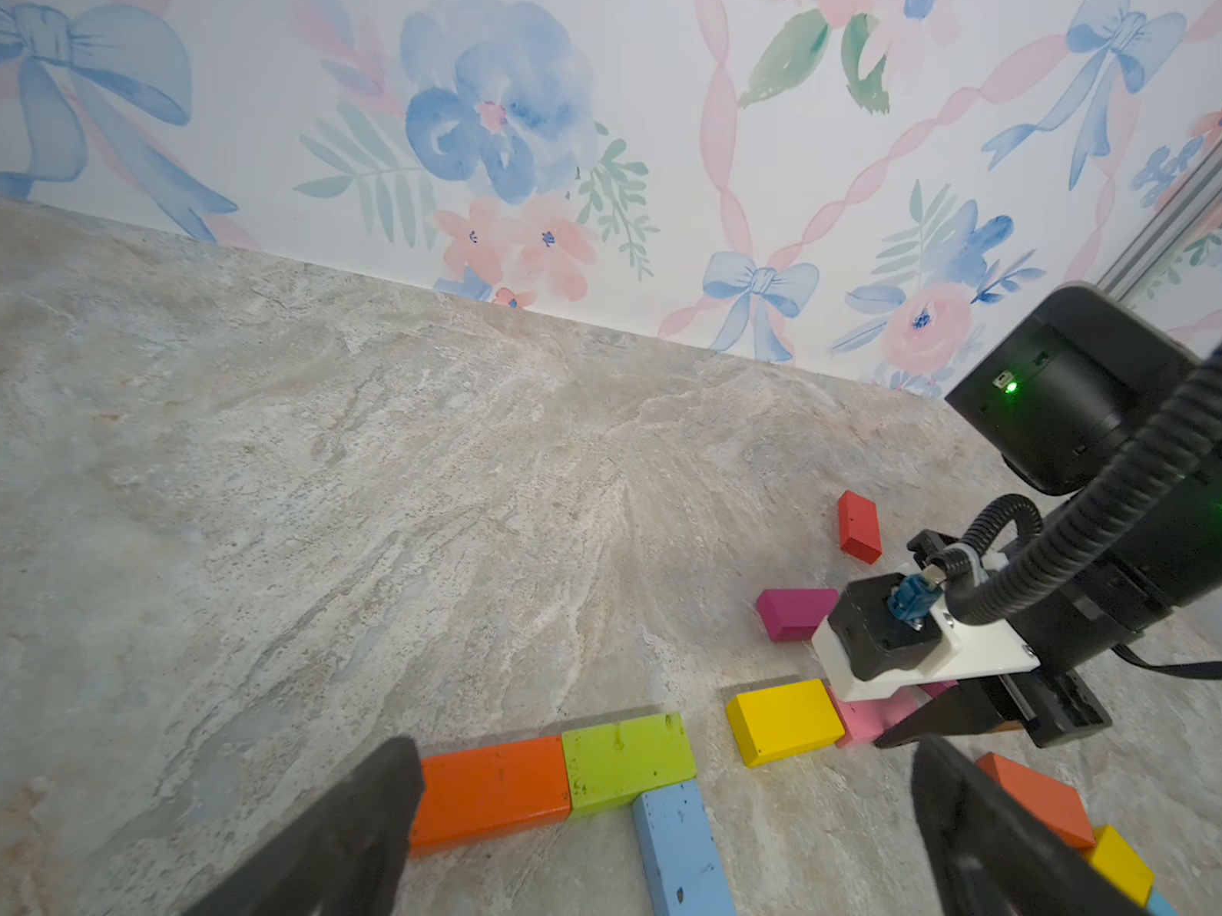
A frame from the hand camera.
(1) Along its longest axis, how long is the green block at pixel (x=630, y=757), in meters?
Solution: about 0.056 meters
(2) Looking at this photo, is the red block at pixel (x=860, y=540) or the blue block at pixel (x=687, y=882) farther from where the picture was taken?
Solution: the red block
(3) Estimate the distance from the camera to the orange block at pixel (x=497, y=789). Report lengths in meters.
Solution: about 0.202 meters
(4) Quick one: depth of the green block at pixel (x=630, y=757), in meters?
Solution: about 0.228 meters
